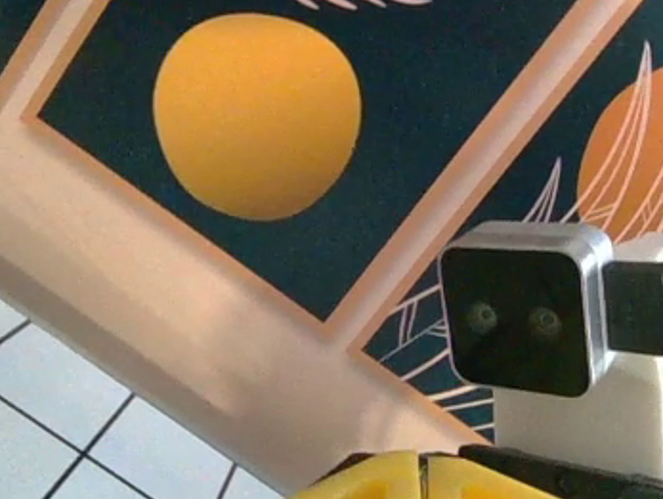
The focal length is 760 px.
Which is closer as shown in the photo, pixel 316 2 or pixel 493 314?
pixel 493 314

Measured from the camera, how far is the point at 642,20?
1.931 ft

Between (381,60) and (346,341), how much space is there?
0.253 m

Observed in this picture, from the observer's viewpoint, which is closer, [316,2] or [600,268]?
[600,268]

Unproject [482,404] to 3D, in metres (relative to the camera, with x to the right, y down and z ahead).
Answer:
(0.141, 0.143, 0.697)

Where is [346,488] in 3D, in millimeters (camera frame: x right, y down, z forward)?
(2, 26, 82)

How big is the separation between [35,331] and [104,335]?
100 millimetres

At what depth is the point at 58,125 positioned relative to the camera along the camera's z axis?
675 millimetres

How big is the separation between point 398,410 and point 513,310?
1.741 ft

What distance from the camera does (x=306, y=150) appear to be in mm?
654

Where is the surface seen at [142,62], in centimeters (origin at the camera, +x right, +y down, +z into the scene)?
(-15.8, -15.9, 65.1)

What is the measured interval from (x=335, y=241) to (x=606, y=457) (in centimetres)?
48.5

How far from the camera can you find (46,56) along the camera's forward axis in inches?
25.98

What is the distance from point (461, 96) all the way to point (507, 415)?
1.485 feet

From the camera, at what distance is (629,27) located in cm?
59.1

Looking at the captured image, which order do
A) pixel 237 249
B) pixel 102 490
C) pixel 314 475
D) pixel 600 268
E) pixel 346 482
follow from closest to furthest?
pixel 346 482, pixel 600 268, pixel 102 490, pixel 237 249, pixel 314 475

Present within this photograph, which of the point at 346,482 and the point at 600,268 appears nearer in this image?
the point at 346,482

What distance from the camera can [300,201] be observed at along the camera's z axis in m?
0.667

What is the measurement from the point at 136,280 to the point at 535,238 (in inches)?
22.01

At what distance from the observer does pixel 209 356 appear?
716 millimetres

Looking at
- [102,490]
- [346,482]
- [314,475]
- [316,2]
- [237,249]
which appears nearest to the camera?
[346,482]

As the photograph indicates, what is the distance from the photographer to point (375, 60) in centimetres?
62.6

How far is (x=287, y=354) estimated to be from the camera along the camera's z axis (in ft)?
2.318
